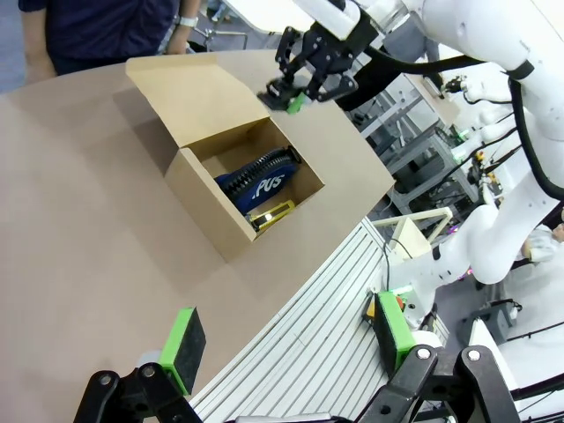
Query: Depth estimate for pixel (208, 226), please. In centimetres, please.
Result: 50.9 centimetres from the camera.
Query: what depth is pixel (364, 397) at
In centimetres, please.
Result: 71.1 centimetres.
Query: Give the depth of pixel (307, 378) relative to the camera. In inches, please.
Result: I'd say 25.6 inches.
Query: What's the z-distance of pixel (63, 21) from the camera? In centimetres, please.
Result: Estimated at 45.8 centimetres.
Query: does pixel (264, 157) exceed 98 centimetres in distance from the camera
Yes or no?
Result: No.
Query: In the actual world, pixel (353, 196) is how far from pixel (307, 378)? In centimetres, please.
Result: It comes to 46.8 centimetres.
